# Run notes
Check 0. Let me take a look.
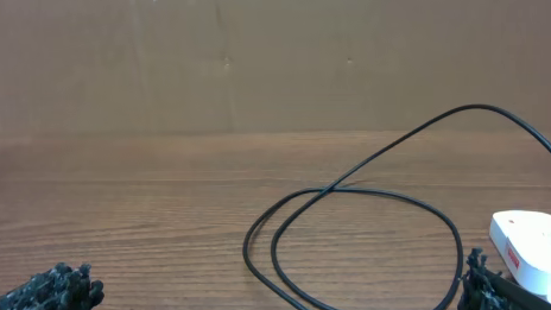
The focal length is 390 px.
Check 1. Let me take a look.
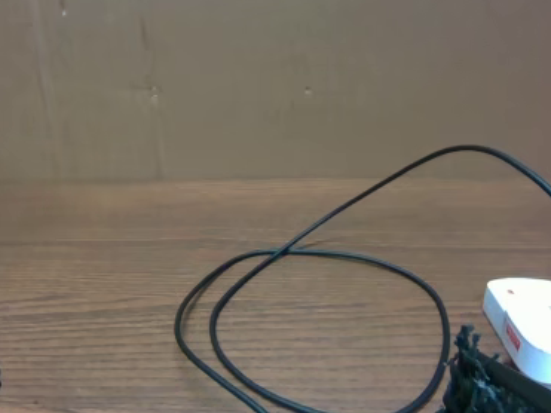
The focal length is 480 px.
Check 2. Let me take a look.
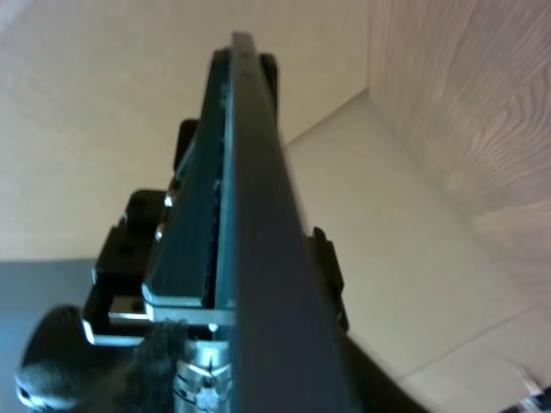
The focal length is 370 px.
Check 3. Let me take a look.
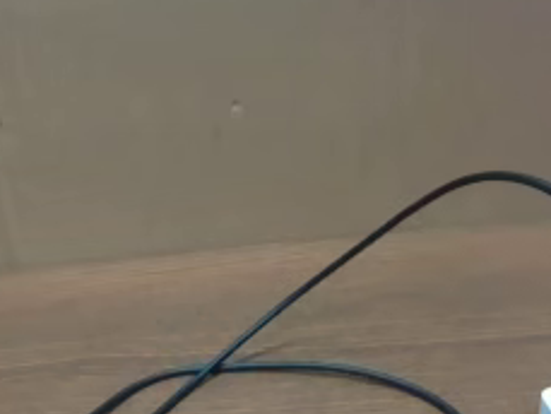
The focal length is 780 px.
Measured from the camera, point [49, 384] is forty-seven centimetres away.
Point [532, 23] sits sixty centimetres from the camera.
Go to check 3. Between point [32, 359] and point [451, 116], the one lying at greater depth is point [451, 116].
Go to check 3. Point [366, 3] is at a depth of fifty-nine centimetres.
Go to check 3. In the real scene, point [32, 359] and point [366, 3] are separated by thirty-four centimetres, point to point.
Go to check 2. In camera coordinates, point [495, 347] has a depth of eighty-three centimetres.
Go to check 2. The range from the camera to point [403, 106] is seventy-five centimetres.
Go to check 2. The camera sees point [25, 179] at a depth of fifty-two centimetres.
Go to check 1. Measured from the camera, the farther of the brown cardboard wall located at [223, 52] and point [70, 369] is the brown cardboard wall located at [223, 52].
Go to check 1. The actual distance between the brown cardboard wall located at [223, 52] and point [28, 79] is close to twenty-six centimetres.
